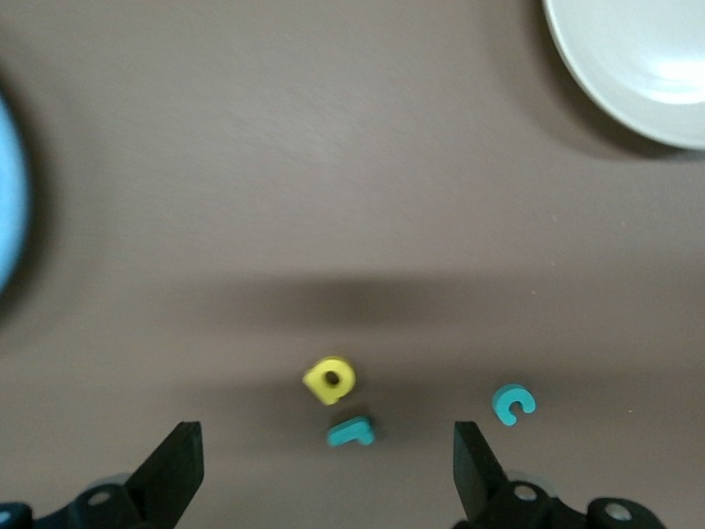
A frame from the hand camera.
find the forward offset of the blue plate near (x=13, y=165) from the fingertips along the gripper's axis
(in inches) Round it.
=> 2
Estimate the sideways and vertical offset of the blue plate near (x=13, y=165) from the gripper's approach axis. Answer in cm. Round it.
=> left 16, up 11
